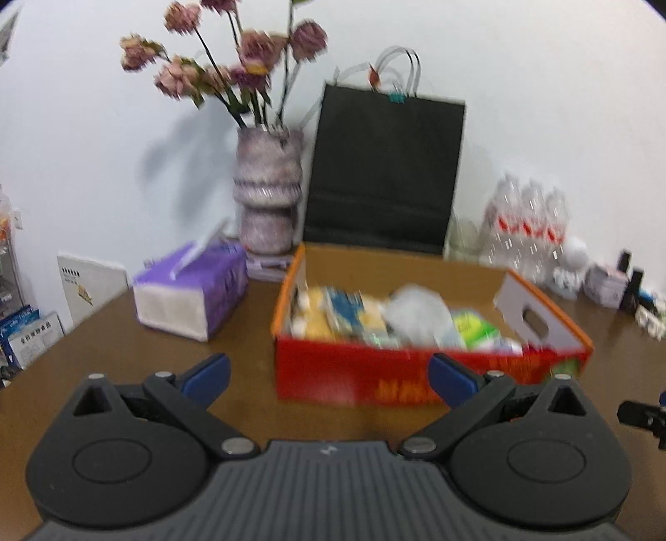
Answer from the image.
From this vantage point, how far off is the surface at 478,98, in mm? 512 mm.
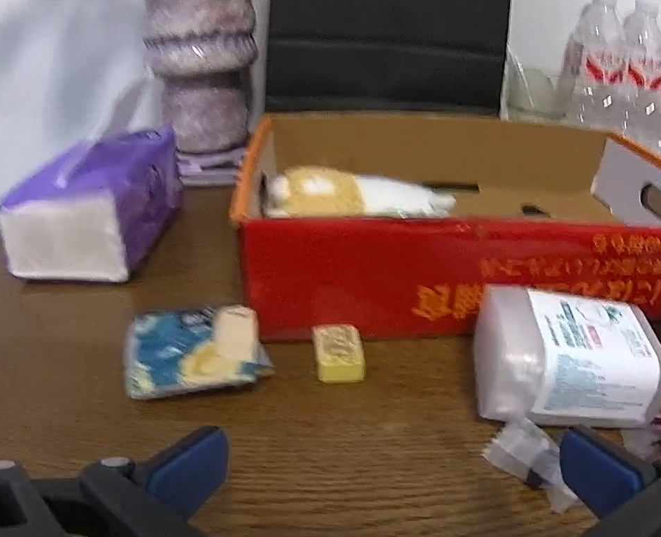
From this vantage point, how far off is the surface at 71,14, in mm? 622 mm.
